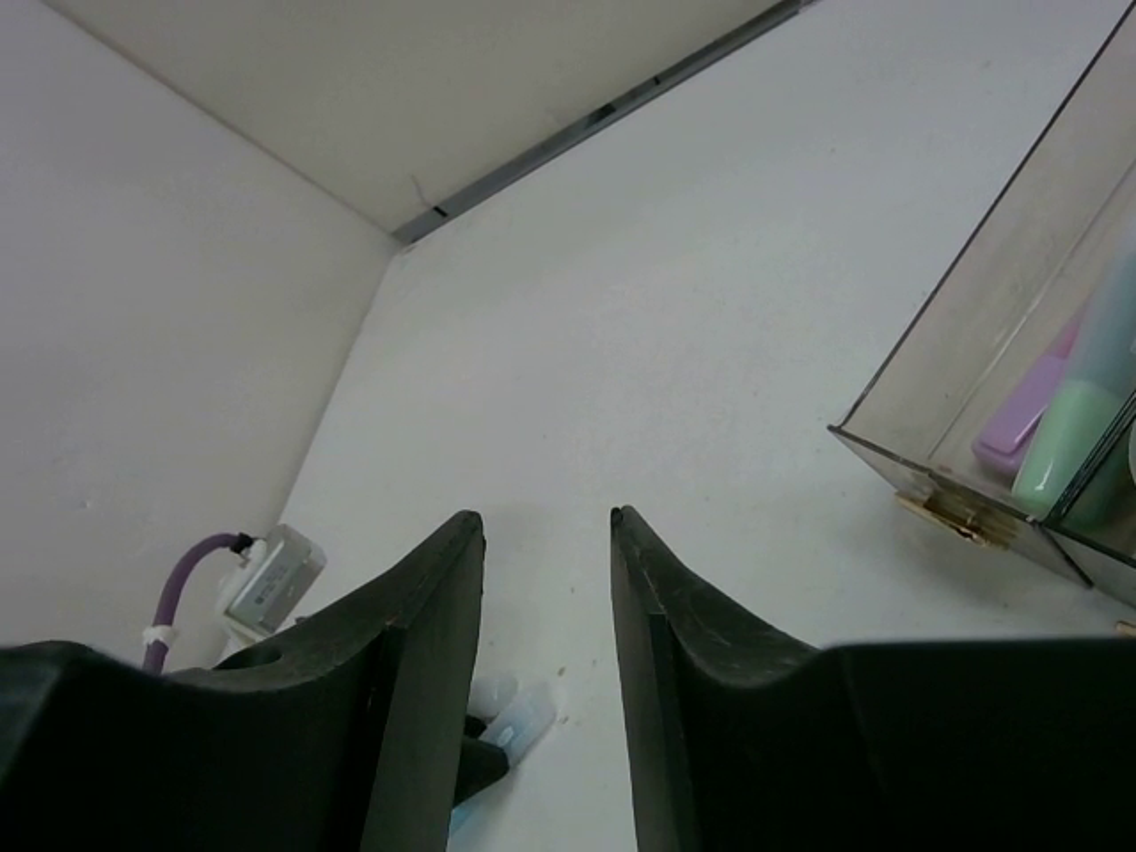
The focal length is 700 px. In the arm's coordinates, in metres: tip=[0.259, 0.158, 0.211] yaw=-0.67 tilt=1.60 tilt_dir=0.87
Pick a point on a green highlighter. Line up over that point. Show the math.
Green highlighter: pixel (1097, 382)
Spot straight below the gripper: (924, 735)
Gap right in the picture: about 0.102 m
Gap up in the picture: about 0.076 m
Picture right, in the arm's axes = (cos(yaw), sin(yaw)) = (cos(-0.67), sin(-0.67)) = (0.784, -0.621)
Picture up, in the arm's axes = (-sin(yaw), cos(yaw)) = (0.621, 0.784)
Move = gap right * picture right + gap up * picture up = 0.102 * (0.784, -0.621) + 0.076 * (0.621, 0.784) = (0.127, -0.004) m
Goal = tip + move = (0.259, 0.158) + (0.127, -0.004) = (0.386, 0.154) m
Distance to move = sqrt(0.127^2 + (-0.004)^2) = 0.127 m
Already lined up (within 0.02 m)? 0.127 >= 0.02, so no
